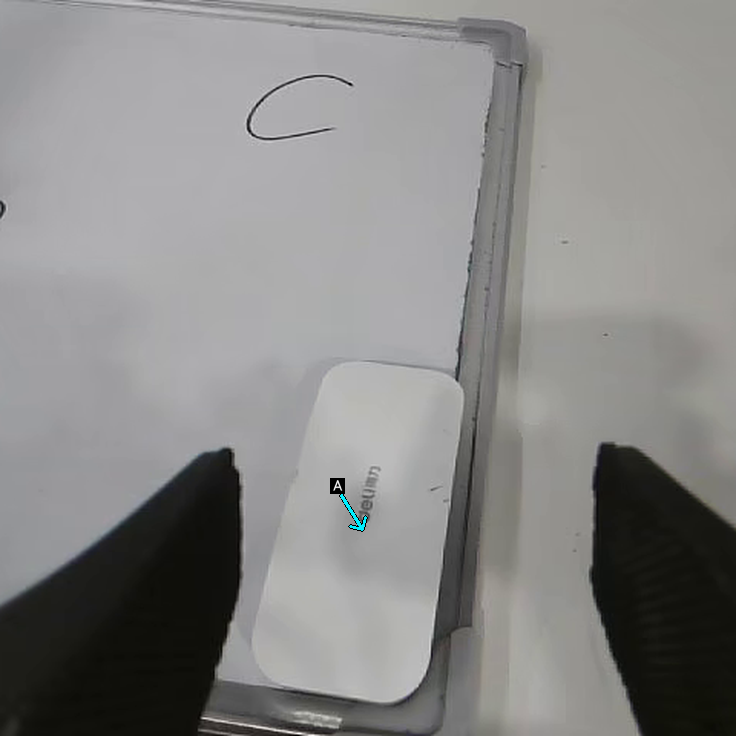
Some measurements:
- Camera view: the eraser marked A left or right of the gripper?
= left
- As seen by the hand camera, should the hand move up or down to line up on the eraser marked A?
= down
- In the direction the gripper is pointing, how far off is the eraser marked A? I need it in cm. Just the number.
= 12.8
